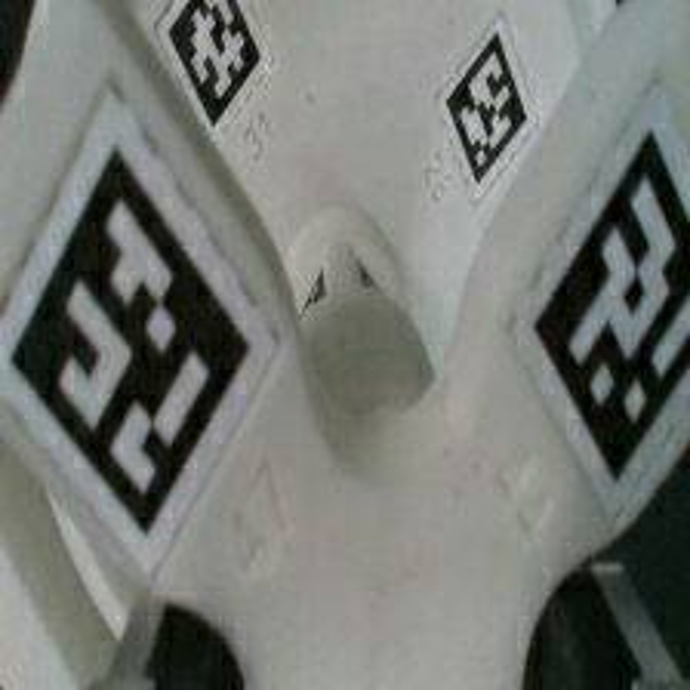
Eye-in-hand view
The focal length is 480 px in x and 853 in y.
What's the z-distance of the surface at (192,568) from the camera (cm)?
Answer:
That's 6.2 cm.
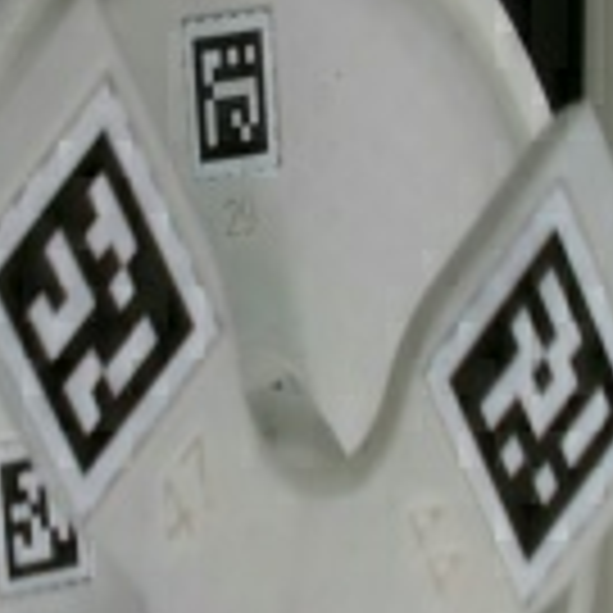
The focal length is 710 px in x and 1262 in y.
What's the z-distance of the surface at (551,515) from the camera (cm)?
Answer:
That's 10.6 cm.
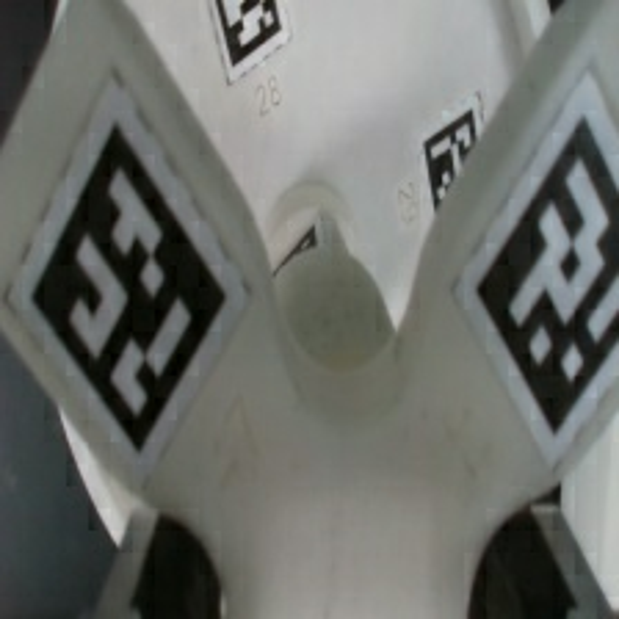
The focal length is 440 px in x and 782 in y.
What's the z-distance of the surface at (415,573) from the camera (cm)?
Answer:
That's 7.3 cm.
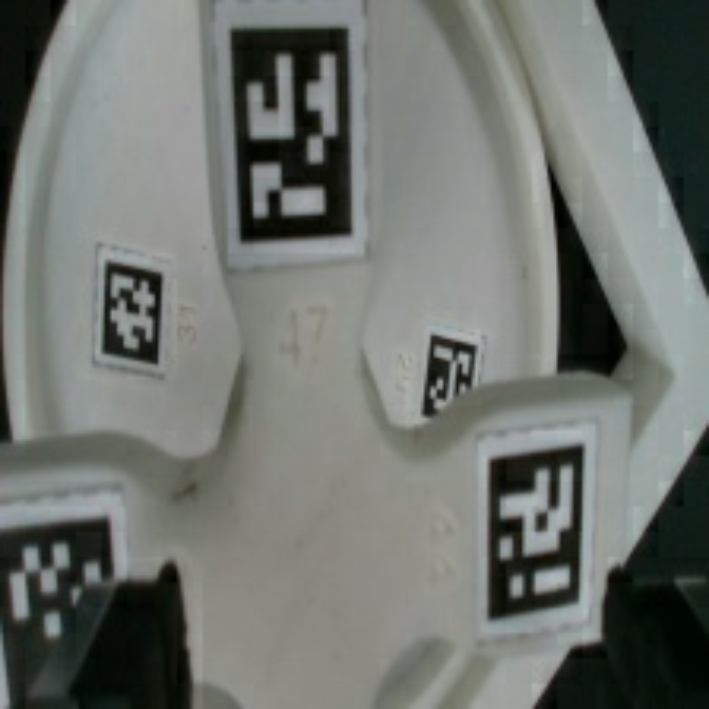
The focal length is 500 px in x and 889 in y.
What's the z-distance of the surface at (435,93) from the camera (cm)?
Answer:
That's 19.7 cm.
